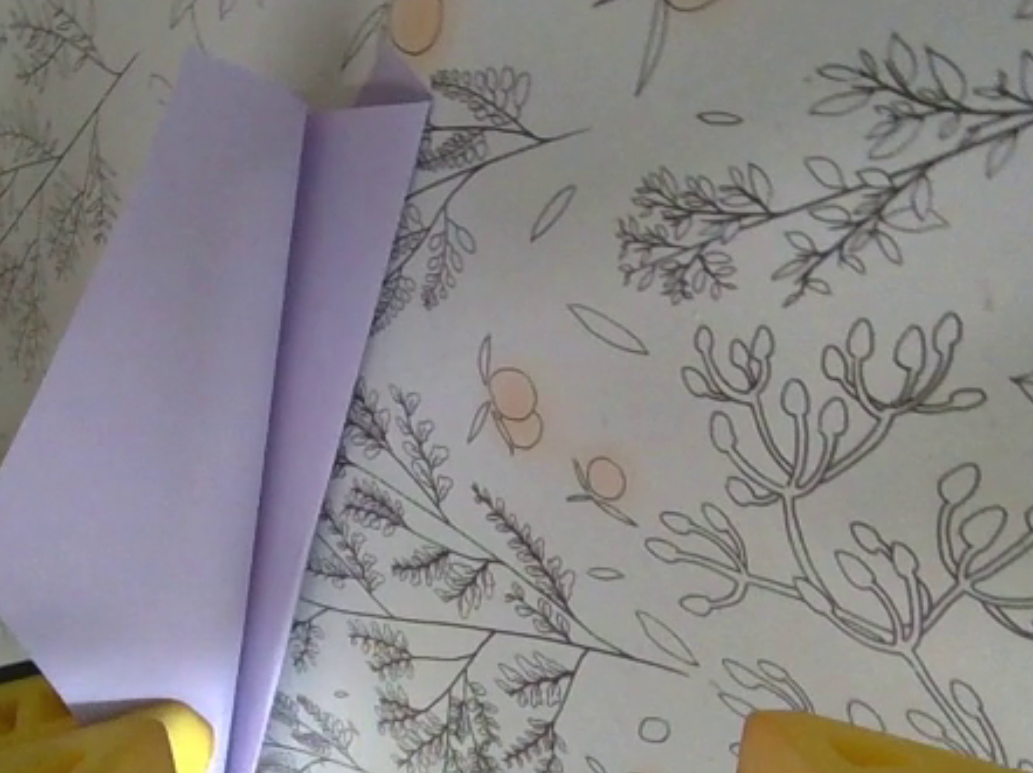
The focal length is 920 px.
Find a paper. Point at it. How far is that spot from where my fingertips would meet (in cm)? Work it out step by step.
Where the fingertips would meet: pixel (457, 759), depth ≈ 9.3 cm
Paper: pixel (141, 563), depth ≈ 16.9 cm
Forward = object depth - fingertip depth = 16.9 - 9.3 = 7.6 cm
Right of the fingertips ≈ -5.8 cm
Down from the fingertips ≈ -0.7 cm
Distance = √(forward² + right² + down²) = √(7.6² + (-5.8)² + (-0.7)²) = 9.6 cm
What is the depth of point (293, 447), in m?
0.186
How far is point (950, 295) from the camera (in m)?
0.099
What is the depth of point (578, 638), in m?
0.150
